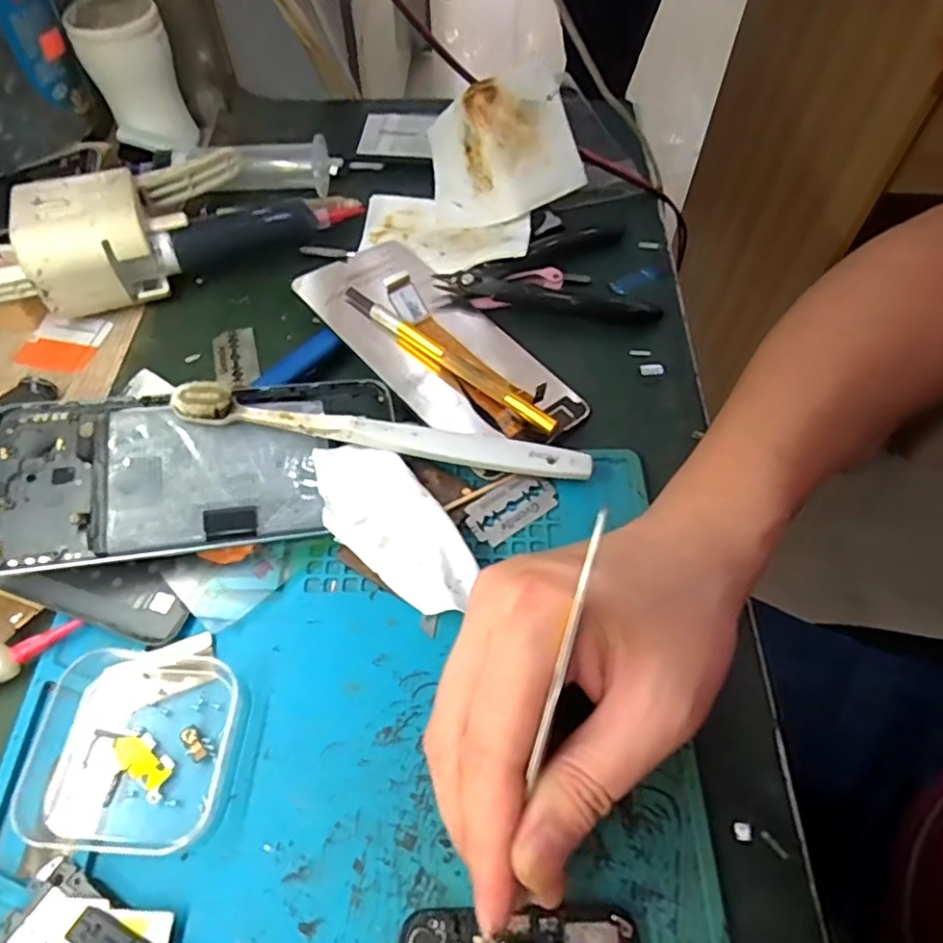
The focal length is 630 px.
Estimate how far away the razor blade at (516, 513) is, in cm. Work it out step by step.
Edge pixels: (472, 534), (549, 481)
True span across the view: about 4.2 cm
Span in pixels = sqrt((549 - 472)^2 + (534 - 481)^2) = 93 px
Depth = focal length * true span / span in pixels = 630 * 4.2 / 93 = 28.5 cm
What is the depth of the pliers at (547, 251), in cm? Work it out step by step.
Edge pixels: (435, 285), (662, 309)
True span across the view: about 12.7 cm
Span in pixels = sqrt((662 - 435)^2 + (309 - 285)^2) = 228 px
Depth = focal length * true span / span in pixels = 630 * 12.7 / 228 = 35.1 cm
